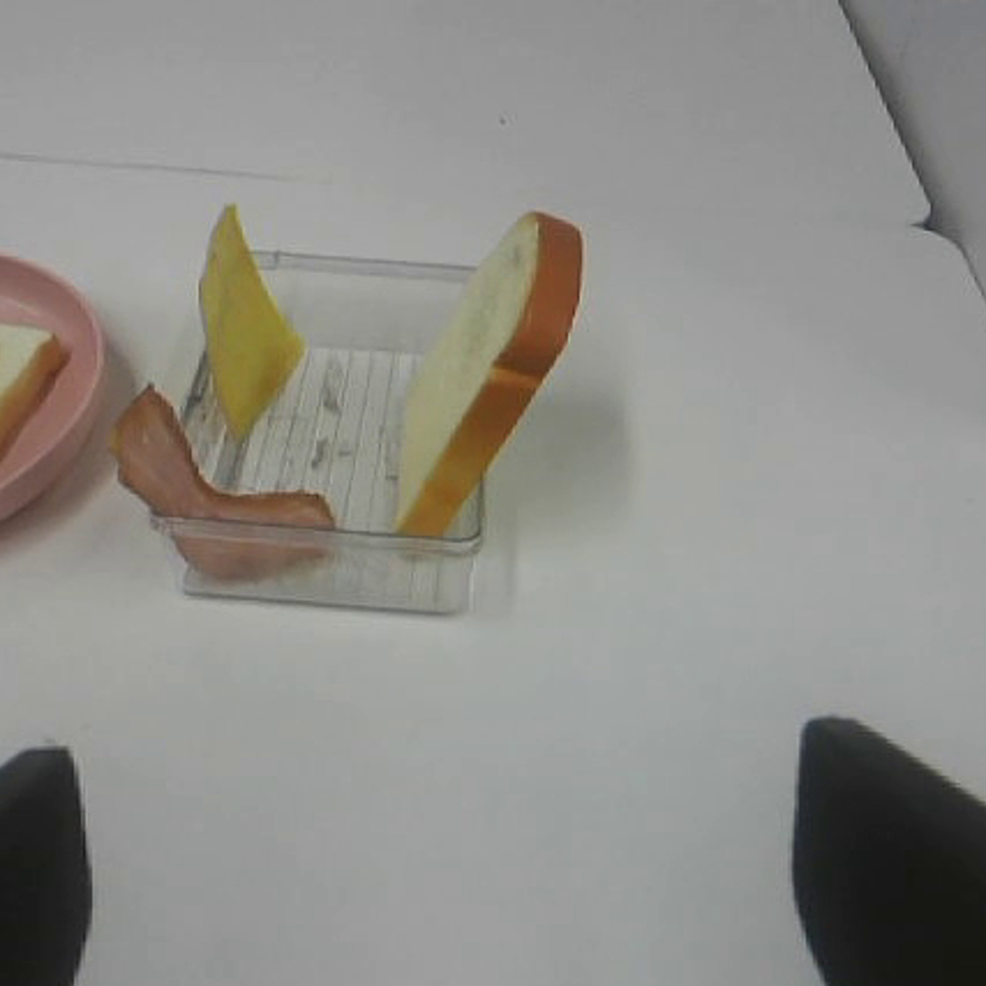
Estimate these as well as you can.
1. Distance from the jaw tips to the bread slice seen at 504,335 along the approach axis?
~32.6 cm
2. side-to-side offset of the bread slice seen at 504,335 from fingertips
3.6 cm to the right
